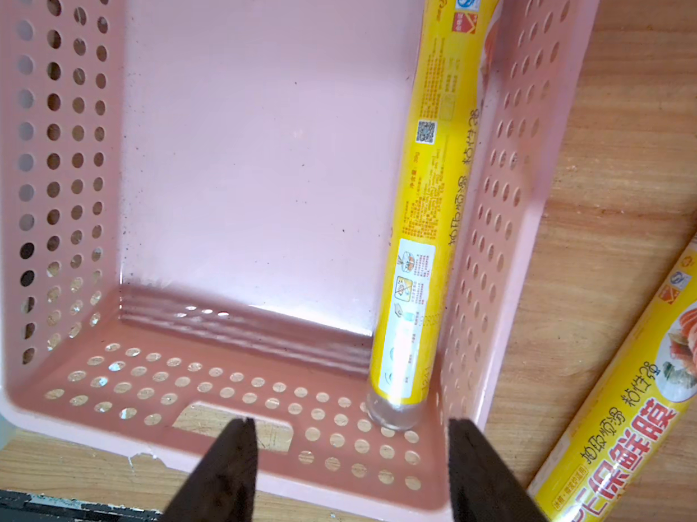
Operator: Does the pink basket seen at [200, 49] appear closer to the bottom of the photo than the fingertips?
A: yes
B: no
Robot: B: no
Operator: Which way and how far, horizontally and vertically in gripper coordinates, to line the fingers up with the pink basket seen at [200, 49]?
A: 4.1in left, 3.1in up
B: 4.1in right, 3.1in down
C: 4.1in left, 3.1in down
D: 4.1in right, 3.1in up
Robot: A: 4.1in left, 3.1in up
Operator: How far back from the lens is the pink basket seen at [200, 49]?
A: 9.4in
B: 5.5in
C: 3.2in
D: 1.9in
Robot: A: 9.4in
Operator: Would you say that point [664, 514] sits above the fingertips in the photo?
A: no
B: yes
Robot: A: no
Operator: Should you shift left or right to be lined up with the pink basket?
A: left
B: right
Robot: A: left
